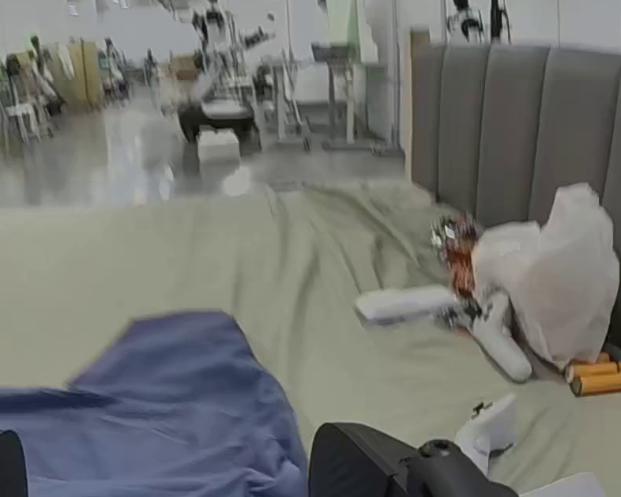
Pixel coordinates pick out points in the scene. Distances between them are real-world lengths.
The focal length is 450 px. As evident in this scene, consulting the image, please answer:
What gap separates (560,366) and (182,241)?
657mm

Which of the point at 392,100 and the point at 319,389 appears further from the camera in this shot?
the point at 392,100

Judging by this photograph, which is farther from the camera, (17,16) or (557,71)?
(17,16)

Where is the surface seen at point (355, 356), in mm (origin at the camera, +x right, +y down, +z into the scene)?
(57, 127, 530)

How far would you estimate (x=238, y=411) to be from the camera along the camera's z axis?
42.0cm

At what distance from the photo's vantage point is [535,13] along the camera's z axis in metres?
7.473

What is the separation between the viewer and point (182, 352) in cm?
47.3

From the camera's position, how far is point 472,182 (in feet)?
2.878

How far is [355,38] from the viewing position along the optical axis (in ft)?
11.719

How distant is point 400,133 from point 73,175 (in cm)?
266.6

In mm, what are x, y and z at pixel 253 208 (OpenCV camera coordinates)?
(-125, -87, 984)

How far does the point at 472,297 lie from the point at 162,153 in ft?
11.902

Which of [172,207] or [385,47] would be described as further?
[385,47]

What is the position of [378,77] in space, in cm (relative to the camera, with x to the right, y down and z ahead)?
(65.5, -147.8, 382.9)

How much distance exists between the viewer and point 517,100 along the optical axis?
0.703m

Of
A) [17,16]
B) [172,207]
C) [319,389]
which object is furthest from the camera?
[17,16]

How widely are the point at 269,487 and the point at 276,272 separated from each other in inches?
16.19

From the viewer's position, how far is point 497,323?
0.545m

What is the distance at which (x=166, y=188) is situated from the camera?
2.872 m

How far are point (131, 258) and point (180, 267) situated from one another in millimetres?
104

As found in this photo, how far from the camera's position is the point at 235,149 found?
3.461 metres

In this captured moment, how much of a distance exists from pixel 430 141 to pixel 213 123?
3.174m

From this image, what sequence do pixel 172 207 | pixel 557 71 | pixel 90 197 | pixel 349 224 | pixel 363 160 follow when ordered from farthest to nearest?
pixel 363 160 → pixel 90 197 → pixel 172 207 → pixel 349 224 → pixel 557 71
